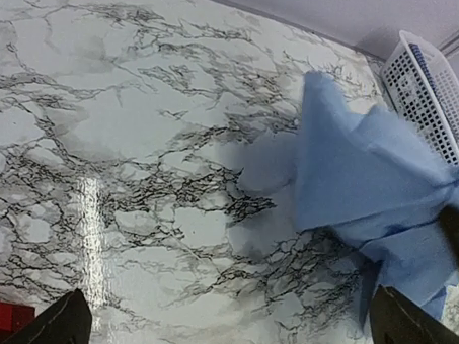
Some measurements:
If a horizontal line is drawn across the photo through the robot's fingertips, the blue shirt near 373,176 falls above it.
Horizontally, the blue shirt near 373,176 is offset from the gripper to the right.
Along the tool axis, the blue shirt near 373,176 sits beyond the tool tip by 0.145 metres.
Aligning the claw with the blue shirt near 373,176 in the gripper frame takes 0.109 metres right and 0.041 metres down.
